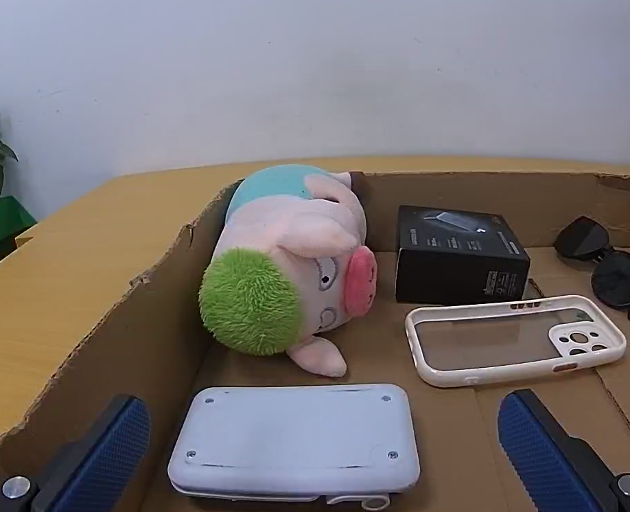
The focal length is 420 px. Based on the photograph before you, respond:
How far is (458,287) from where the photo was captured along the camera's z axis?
0.302 meters

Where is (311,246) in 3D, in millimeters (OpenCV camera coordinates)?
(-2, -5, 221)

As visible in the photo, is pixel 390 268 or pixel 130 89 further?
pixel 130 89

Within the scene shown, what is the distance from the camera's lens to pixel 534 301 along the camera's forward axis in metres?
0.288

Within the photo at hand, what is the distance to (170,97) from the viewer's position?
86.4 cm

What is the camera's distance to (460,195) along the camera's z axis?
38.8cm

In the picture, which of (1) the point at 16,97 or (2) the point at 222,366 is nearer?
(2) the point at 222,366

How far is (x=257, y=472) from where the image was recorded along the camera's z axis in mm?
156

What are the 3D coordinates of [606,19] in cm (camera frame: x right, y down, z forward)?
(70.1, -58.4, 72.3)

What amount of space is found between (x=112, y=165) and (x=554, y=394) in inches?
39.66

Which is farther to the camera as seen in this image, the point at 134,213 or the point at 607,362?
the point at 134,213

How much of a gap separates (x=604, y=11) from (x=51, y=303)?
121.1 cm

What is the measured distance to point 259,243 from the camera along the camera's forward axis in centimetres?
23.1

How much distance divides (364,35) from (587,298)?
724mm

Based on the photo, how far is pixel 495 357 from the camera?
24.9cm

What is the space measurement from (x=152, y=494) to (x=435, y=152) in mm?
874

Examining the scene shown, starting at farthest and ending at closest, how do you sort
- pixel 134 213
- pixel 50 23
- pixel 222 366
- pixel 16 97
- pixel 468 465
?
pixel 16 97 > pixel 50 23 > pixel 134 213 > pixel 222 366 > pixel 468 465

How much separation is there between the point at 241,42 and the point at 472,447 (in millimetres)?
867

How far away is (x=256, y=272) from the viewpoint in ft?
0.728

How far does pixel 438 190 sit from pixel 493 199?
58 millimetres

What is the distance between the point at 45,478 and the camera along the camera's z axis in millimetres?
65

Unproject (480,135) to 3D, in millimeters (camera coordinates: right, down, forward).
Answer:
(371, -273, 872)

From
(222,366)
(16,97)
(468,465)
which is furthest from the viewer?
(16,97)
